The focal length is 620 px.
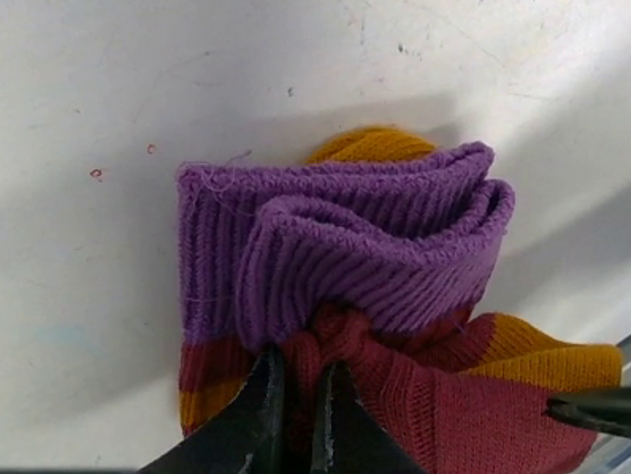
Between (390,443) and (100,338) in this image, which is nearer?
(390,443)

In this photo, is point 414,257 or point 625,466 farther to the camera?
point 625,466

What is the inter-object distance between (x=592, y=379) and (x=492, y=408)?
2.6 cm

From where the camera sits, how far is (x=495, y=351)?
0.525ft

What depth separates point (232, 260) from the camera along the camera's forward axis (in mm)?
132

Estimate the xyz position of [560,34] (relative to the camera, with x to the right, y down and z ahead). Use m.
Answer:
(0.065, -0.054, 0.168)

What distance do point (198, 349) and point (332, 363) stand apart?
31mm

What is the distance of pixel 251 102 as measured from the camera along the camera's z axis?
0.136m

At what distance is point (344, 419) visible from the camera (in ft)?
0.323

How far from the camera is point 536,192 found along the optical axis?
189mm

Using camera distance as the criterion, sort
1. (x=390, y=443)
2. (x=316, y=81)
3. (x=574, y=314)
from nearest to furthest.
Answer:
(x=390, y=443), (x=316, y=81), (x=574, y=314)

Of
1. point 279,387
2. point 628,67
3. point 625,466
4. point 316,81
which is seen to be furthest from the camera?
point 625,466

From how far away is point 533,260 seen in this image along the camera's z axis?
20.2 centimetres

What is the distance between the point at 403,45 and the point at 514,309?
0.341ft

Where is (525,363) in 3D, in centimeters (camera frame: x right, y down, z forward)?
(5.2, 3.2, 15.1)

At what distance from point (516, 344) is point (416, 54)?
78 millimetres

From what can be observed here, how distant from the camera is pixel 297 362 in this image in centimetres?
13.4

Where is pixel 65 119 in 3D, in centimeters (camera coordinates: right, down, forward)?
(-4.7, -2.2, 12.0)

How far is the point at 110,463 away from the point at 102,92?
0.307ft

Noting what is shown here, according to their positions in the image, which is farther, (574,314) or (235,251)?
(574,314)

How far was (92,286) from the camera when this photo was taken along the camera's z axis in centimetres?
13.6

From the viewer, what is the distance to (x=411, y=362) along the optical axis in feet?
0.489

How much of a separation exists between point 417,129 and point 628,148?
0.087m
